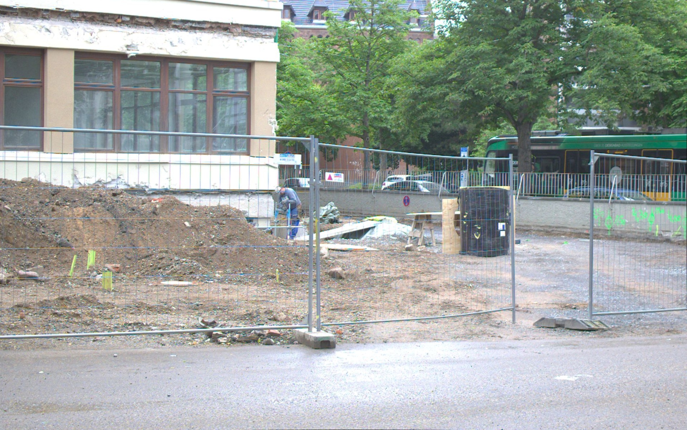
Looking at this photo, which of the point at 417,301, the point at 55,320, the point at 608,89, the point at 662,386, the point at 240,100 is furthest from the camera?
the point at 608,89

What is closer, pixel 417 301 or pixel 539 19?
pixel 417 301

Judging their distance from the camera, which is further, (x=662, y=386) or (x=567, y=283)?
(x=567, y=283)

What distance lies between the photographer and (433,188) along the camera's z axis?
42.9m

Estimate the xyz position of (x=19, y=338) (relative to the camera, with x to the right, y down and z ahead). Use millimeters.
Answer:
(-2833, 1113, 10808)

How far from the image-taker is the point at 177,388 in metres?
9.42

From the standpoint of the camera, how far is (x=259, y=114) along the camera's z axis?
33716 millimetres

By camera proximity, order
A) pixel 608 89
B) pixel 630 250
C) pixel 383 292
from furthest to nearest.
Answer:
pixel 608 89
pixel 630 250
pixel 383 292

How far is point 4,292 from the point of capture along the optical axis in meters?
15.3

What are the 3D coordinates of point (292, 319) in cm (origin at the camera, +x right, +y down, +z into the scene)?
(-56, 123, 1409)

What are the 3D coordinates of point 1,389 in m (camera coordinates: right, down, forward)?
(-2.58, 1.35, 9.31)

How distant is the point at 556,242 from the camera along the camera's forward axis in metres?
31.0

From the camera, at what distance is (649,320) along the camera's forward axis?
49.9ft

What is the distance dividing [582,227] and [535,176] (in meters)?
8.36

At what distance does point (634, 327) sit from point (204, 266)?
7.01 metres

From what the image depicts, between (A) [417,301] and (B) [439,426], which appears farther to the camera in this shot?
(A) [417,301]

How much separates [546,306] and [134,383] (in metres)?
8.29

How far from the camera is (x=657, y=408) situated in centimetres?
888

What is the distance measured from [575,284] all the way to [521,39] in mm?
23811

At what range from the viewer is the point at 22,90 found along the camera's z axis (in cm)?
3378

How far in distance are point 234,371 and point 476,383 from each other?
6.74ft

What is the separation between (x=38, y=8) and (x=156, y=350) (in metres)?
20.5

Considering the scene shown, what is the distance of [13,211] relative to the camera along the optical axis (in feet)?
64.3
